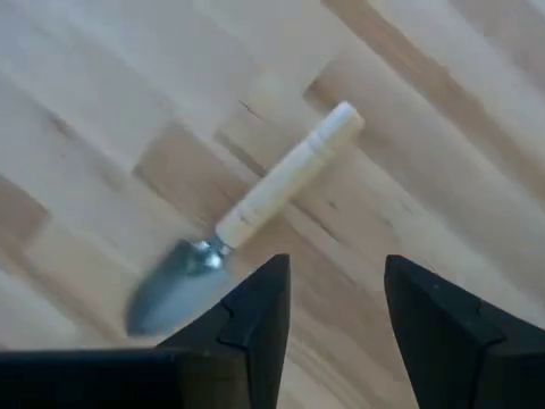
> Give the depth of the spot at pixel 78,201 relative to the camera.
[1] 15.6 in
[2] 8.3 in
2
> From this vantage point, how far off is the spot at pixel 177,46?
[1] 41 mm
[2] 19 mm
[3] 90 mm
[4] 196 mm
4
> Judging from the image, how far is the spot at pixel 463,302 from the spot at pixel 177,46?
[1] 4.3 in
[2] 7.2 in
2
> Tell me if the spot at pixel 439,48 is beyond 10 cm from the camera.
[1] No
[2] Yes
2
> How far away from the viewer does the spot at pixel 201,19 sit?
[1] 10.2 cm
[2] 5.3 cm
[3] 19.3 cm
3
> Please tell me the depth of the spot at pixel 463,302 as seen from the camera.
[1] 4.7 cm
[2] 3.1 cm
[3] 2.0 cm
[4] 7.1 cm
4
